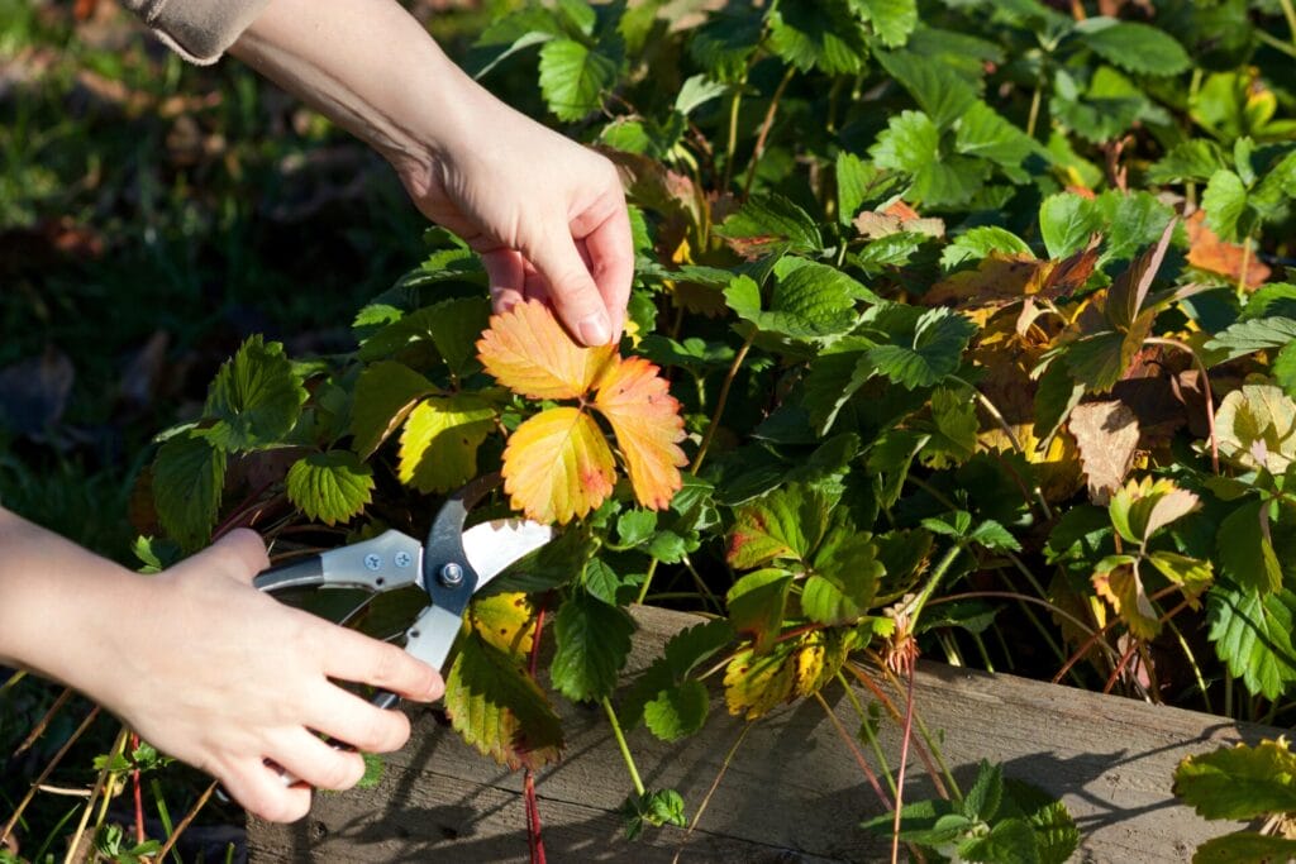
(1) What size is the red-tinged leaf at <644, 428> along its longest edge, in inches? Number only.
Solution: 2.7
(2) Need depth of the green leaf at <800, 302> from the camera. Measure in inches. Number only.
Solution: 38.0
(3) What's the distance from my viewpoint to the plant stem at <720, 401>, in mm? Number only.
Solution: 980
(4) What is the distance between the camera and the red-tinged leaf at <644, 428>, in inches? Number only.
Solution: 36.1
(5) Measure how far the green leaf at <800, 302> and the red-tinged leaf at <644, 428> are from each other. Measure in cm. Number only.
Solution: 10.7
